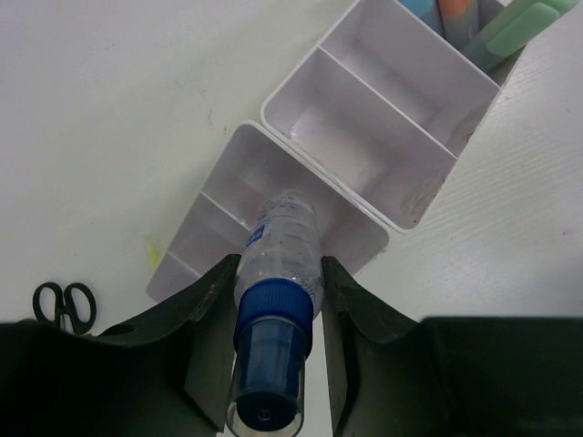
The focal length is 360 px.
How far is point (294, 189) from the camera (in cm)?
19.0
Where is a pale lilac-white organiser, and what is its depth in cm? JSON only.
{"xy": [371, 122], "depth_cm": 21.2}
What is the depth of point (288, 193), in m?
0.186
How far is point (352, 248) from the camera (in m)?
0.189
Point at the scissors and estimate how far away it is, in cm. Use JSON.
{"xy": [66, 307], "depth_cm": 33.0}
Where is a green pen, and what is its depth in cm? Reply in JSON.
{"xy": [523, 18], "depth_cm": 17.8}
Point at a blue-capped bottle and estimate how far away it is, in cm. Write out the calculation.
Pixel: (278, 289)
Opposite edges: (238, 311), (315, 316)
Apparent span = √((315 − 238)² + (316 − 311)²) = 77 px
Physical span ≈ 2.3 cm
Distance from the camera = focal length × physical span / apparent span = 360 × 2.3 / 77 = 10.8 cm
